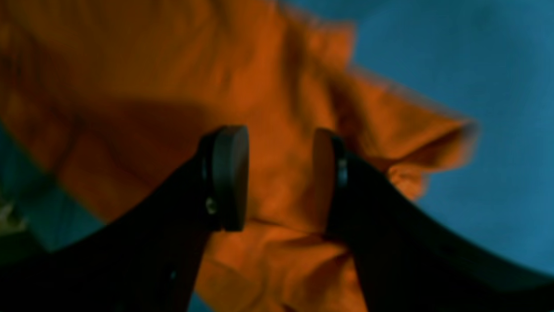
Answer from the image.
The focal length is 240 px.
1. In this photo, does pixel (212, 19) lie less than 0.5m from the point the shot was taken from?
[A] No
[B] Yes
B
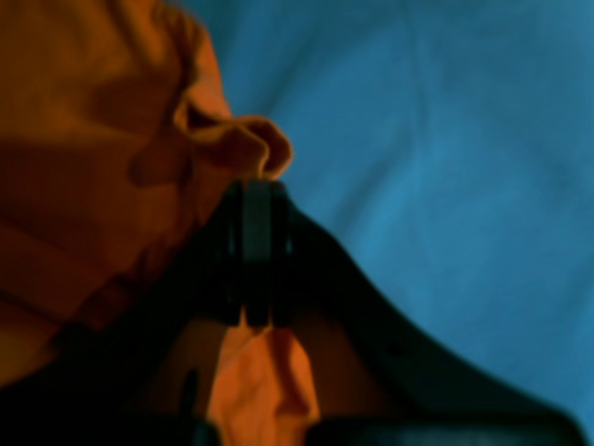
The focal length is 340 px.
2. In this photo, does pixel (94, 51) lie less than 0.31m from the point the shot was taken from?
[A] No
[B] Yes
B
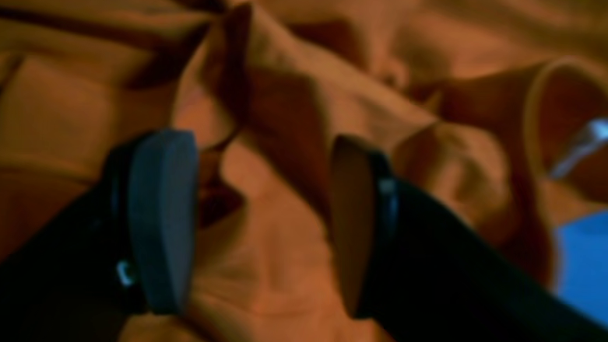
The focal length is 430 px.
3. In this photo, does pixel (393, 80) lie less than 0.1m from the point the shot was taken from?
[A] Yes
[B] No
B
